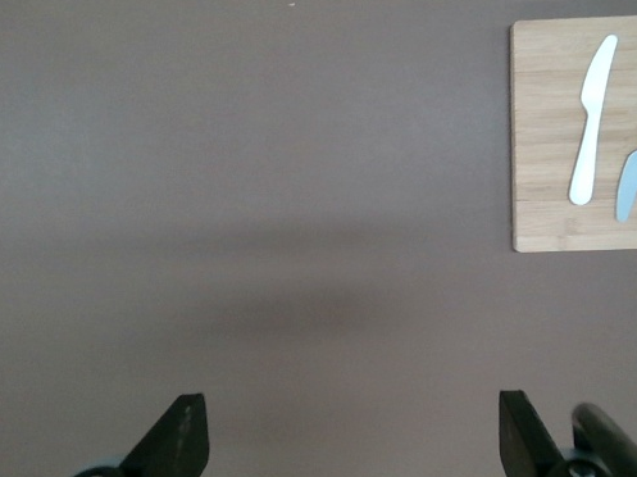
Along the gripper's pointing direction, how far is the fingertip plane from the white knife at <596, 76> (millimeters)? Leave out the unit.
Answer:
351
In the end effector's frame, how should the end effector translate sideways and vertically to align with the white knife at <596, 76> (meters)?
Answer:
right 0.227, then up 0.163
